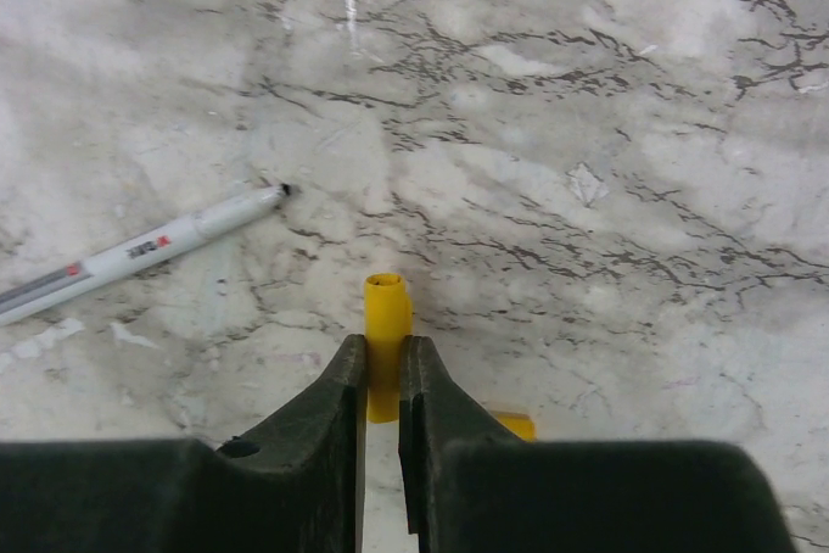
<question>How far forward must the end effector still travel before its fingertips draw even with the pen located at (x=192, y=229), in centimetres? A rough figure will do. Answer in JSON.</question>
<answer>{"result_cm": 3}</answer>
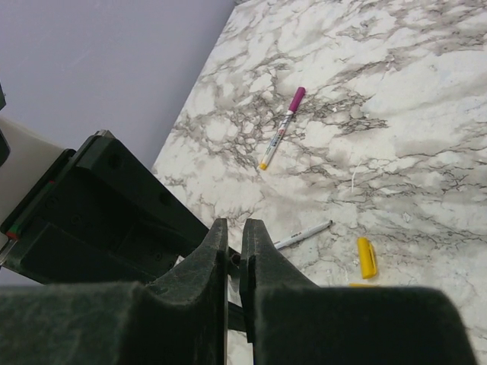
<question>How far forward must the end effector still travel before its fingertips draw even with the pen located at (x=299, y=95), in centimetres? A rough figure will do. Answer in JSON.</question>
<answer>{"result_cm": 35}</answer>
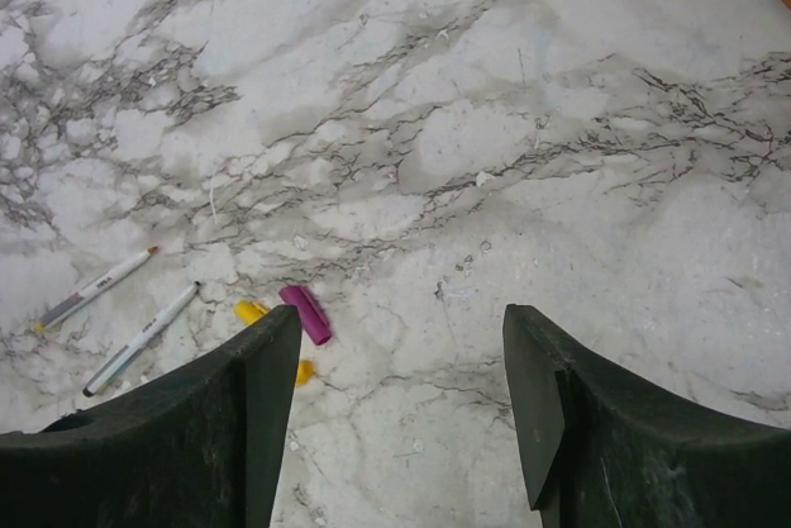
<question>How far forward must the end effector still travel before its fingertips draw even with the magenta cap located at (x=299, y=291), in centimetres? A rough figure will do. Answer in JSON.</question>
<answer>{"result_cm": 11}</answer>
